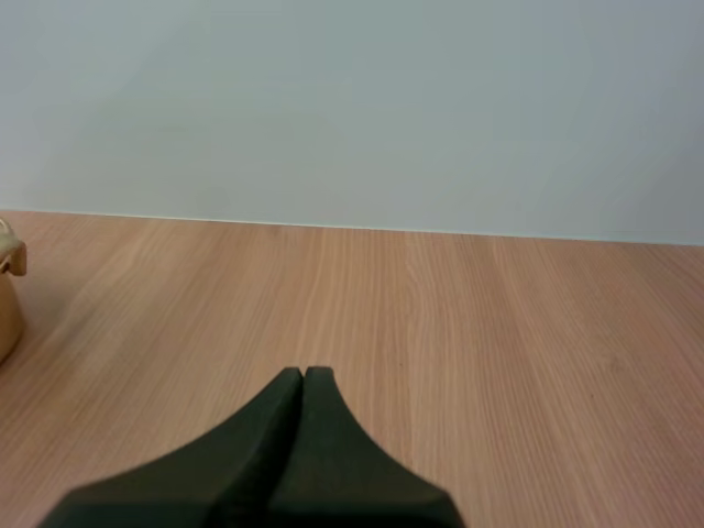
What's the depth of the surface at (169, 141) in this frame?
Answer: ~39.9 cm.
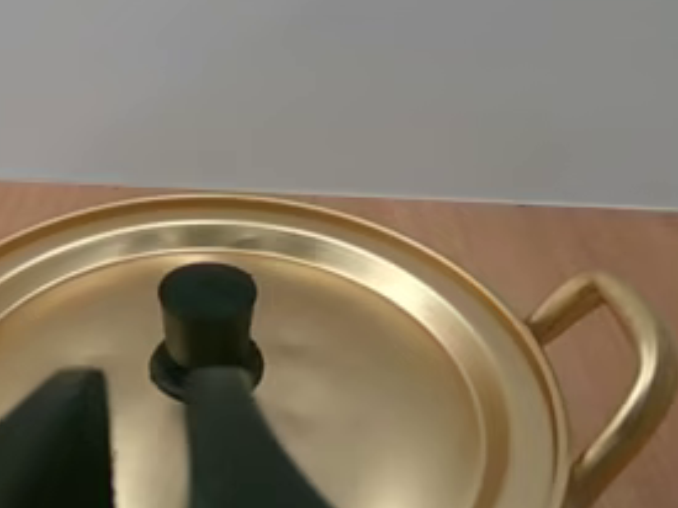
What's the depth of the lid at (398, 378) in this frame?
Answer: ~24.7 cm.
